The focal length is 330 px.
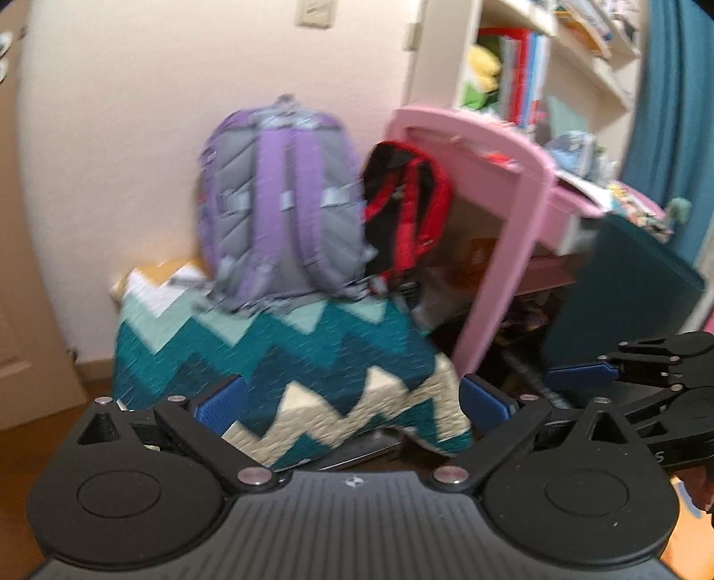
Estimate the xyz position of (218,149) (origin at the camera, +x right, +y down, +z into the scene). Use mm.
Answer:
(-262, -288, 565)

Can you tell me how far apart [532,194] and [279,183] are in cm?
44.6

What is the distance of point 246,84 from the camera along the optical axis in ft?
1.932

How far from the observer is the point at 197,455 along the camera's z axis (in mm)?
67

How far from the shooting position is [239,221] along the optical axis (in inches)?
23.35

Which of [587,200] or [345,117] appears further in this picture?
[345,117]

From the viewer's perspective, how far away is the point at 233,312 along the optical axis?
0.612 m

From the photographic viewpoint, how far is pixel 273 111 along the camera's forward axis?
0.585 m

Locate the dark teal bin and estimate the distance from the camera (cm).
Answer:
(625, 290), 35.0 cm

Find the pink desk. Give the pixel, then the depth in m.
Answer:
(513, 214), 0.502 m

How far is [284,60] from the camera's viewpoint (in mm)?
590

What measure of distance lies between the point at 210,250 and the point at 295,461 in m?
0.431

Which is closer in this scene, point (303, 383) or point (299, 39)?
point (303, 383)

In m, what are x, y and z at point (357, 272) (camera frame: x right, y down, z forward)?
(0.009, -0.053, 0.702)

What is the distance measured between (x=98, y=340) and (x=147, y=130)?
23.11 inches

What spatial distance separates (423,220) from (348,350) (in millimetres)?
308

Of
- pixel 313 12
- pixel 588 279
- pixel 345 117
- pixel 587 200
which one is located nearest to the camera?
pixel 588 279

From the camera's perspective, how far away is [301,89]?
64.6 cm

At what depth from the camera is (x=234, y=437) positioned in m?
0.427
